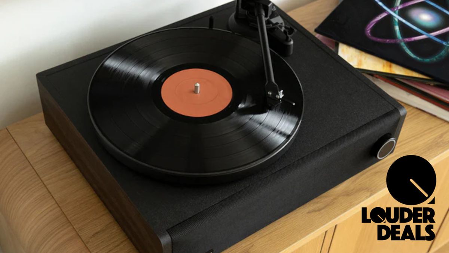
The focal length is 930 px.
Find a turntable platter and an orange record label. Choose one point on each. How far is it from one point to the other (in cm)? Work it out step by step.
Turntable platter: at (193, 105), depth: about 130.3 cm
Orange record label: at (196, 93), depth: about 132.0 cm
Gap across the image: about 1.9 cm
Depth gap = 132.0 - 130.3 = 1.7 cm
Straight-line distance = sqrt(gap across the image^2 + depth gap^2) = sqrt(1.9^2 + 1.7^2) = 2.5 cm
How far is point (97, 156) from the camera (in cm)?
127.5
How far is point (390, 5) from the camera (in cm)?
160.6
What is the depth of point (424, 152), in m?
1.457
